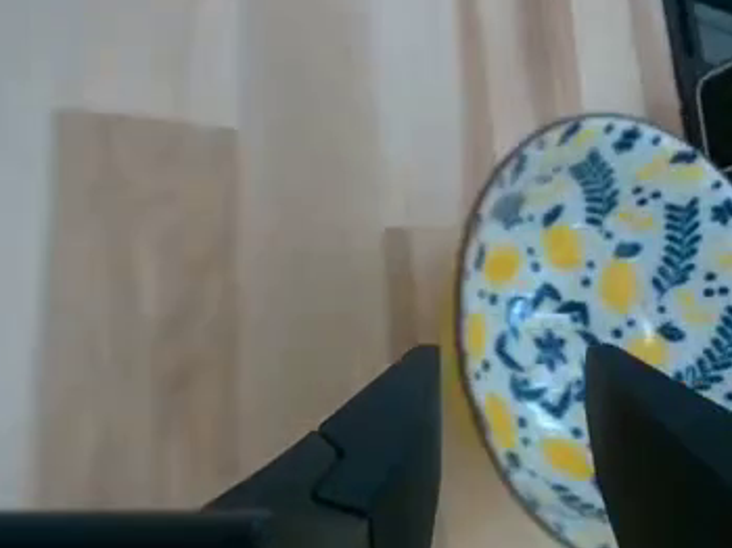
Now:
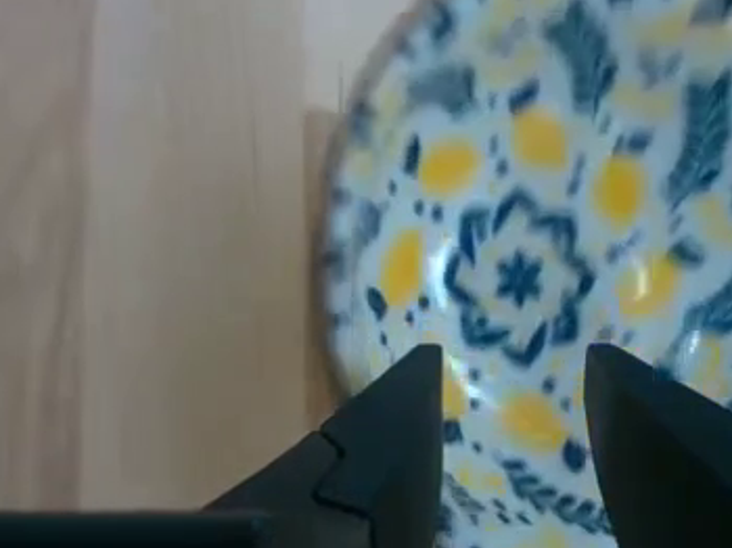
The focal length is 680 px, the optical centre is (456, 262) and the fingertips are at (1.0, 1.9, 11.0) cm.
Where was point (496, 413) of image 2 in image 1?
[542, 450]
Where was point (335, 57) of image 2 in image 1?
[404, 187]
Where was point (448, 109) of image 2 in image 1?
[504, 224]
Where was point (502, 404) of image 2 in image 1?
[546, 444]
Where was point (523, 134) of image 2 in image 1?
[551, 243]
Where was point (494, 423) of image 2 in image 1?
[542, 457]
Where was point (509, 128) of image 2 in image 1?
[541, 238]
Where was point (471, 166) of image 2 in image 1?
[516, 265]
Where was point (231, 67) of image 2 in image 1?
[332, 200]
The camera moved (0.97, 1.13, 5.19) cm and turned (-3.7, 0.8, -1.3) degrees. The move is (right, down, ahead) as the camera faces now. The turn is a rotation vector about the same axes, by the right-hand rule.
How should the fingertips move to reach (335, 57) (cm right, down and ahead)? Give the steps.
Match in image 1: (404, 187)
Lens distortion: small
Without the rotation = (404, 187) rotated by (3.7, -0.8, 1.3) degrees = (396, 141)
Disparity in y = 141 - 57 = 84 px
Pixels from centre = 141 - 262 = -121 px
Depth = (focal length * move down - pixels from centre * move ahead) / disparity = (680 * 1.13 - (-121) * 5.19) / 84 = (768.4 - (-627.99)) / 84 = 1396.39 / 84 = 16.6 cm
Right of the camera = (x - centre x) * depth / focal length = (335 - 456) * 16.6 / 680 = -3.0 cm
Down from the camera = (y - centre y) * depth / focal length = (57 - 262) * 16.6 / 680 = -5.0 cm
From the fingertips = (right, down, depth) - fingertips = (-3.0, -5.0, 16.6) - (1.0, 1.9, 11.0) = (-4.0, -6.9, 5.6) cm
Between the fingers? no
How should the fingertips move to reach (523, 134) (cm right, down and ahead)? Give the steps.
Match in image 1: (551, 243)
Lens distortion: small
Without the rotation = (551, 243) rotated by (3.7, -0.8, 1.3) degrees = (543, 201)
Disparity in y = 201 - 134 = 67 px
Pixels from centre = 201 - 262 = -61 px
Depth = (focal length * move down - pixels from centre * move ahead) / disparity = (680 * 1.13 - (-61) * 5.19) / 67 = (768.4 - (-316.59)) / 67 = 1084.99 / 67 = 16.2 cm
Right of the camera = (x - centre x) * depth / focal length = (523 - 456) * 16.2 / 680 = 1.6 cm
Down from the camera = (y - centre y) * depth / focal length = (134 - 262) * 16.2 / 680 = -3.0 cm
From the fingertips = (right, down, depth) - fingertips = (1.6, -3.0, 16.2) - (1.0, 1.9, 11.0) = (0.6, -4.9, 5.2) cm
Between the fingers? no
